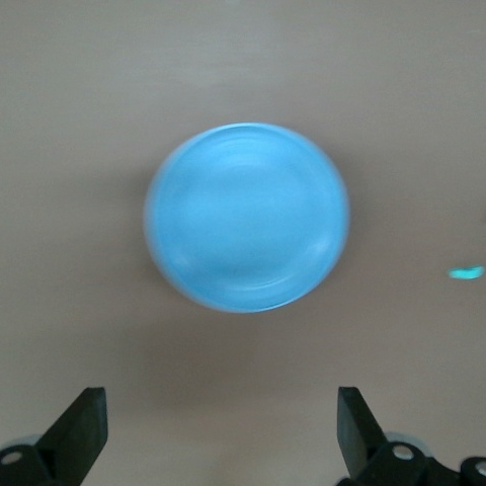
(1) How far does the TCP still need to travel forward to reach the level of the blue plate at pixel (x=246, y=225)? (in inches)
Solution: 10.1 inches
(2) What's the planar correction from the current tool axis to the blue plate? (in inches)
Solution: right: 0.3 inches and up: 2.5 inches
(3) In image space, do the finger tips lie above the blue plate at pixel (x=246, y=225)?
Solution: no
